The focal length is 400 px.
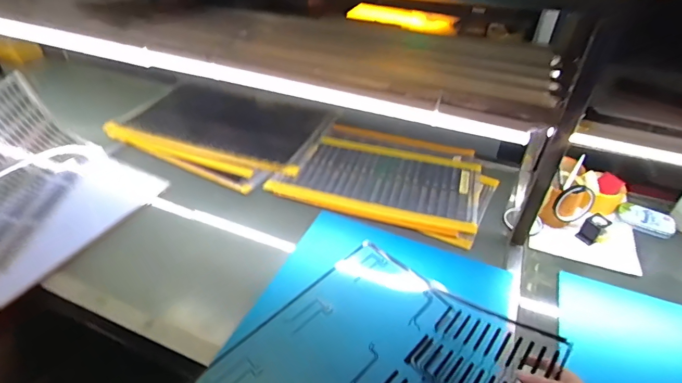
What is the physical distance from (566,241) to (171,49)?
3.435 feet

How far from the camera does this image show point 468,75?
0.856 m

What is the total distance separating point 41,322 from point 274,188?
0.800 meters

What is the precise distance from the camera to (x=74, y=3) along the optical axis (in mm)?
1246

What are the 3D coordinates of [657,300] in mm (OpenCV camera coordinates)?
(631, 218, 794)

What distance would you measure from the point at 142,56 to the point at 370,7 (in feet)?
5.322

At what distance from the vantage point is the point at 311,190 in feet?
3.358

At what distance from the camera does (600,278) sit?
32.83 inches

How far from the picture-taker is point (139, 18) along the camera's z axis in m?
1.161

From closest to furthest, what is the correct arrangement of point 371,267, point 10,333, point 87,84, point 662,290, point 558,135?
point 558,135 → point 371,267 → point 662,290 → point 10,333 → point 87,84

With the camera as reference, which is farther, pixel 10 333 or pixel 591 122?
pixel 10 333

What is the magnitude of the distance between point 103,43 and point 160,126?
0.709 m

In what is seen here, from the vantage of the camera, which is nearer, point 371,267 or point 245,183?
point 371,267

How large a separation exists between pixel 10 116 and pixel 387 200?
94.7cm

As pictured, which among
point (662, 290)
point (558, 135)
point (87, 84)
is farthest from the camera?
point (87, 84)

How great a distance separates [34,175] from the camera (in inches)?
38.86

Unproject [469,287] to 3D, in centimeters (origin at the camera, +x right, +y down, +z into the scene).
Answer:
(28.8, 21.5, 89.0)

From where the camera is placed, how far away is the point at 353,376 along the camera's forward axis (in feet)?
2.158

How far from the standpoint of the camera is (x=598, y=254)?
89.6 cm

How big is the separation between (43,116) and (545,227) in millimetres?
1270

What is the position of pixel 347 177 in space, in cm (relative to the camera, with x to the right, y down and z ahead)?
(1.8, -3.8, 108.3)

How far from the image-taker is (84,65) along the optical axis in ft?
5.312
